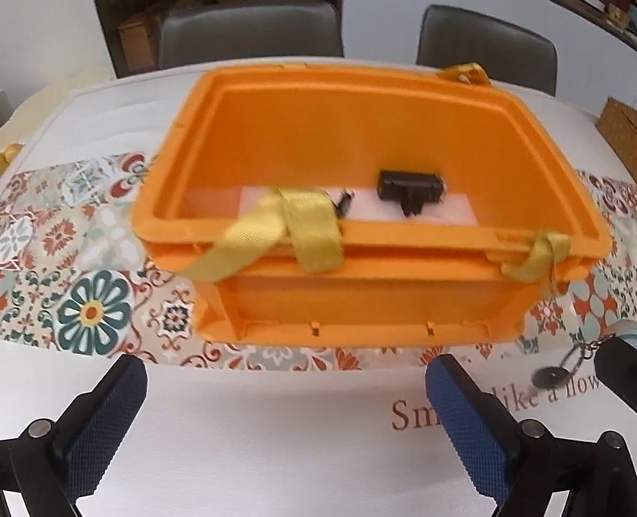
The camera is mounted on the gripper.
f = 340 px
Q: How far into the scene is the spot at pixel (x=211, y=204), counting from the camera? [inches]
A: About 9.7 in
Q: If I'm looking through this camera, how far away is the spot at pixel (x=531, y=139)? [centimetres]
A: About 23.8 cm
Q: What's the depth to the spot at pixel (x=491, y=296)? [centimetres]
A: About 22.6 cm
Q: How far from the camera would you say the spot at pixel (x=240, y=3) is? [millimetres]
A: About 547 mm
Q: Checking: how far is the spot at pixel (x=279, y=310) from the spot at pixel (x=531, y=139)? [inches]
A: About 10.0 in
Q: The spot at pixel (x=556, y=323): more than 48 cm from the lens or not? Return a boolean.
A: False
